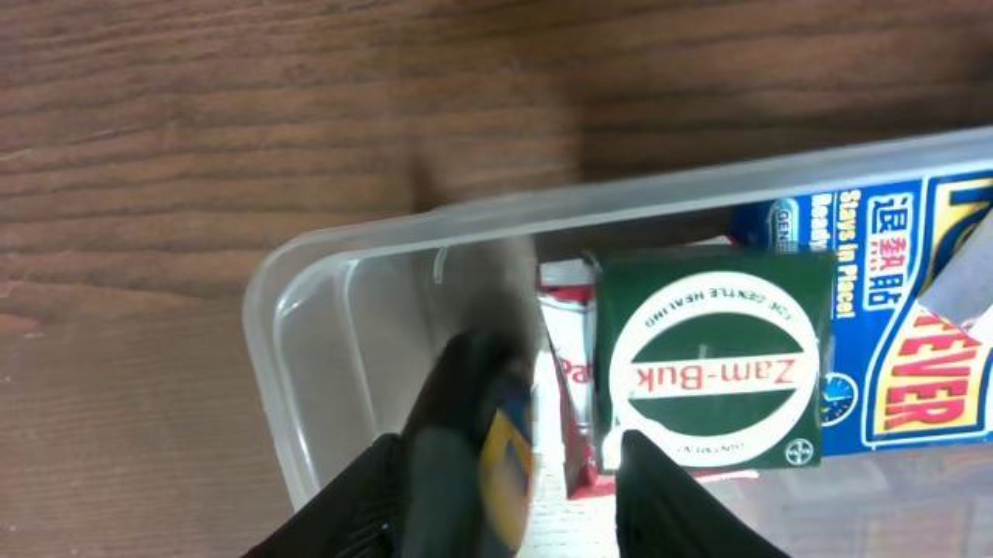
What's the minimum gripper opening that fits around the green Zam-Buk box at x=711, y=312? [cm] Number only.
6.1
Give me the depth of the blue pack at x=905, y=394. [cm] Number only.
17.1
